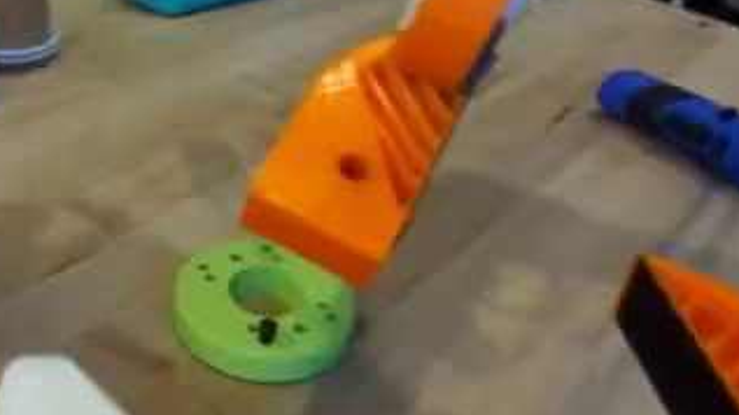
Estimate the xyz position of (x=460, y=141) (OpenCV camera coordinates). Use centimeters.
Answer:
(6.1, -4.6, 61.4)

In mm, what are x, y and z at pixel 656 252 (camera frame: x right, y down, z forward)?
(168, 28, 545)

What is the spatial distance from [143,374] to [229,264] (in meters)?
0.07

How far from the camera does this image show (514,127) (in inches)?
25.62

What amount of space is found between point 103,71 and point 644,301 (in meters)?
0.51

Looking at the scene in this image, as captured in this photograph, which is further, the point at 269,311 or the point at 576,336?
the point at 576,336

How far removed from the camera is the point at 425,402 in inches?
15.63

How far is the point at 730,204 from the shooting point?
61.4cm

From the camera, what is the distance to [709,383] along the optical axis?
0.484 ft

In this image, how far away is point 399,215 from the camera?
219 mm

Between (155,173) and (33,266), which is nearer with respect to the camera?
(33,266)

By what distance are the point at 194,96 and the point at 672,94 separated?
341 millimetres

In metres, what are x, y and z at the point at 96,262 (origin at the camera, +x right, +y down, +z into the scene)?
(-0.142, 0.028, 0.427)

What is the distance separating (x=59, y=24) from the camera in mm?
650

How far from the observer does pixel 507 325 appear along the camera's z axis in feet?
1.50

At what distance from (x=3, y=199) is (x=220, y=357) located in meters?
0.17

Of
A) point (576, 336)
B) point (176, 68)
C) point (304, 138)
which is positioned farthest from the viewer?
point (176, 68)

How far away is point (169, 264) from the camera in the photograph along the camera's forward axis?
43.7 centimetres

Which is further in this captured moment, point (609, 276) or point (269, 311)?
point (609, 276)

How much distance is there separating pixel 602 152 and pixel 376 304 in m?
0.26

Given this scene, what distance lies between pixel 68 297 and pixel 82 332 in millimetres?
26

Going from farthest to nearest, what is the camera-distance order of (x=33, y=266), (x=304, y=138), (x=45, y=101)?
(x=45, y=101) > (x=33, y=266) > (x=304, y=138)

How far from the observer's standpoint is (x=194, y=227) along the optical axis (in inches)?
18.46
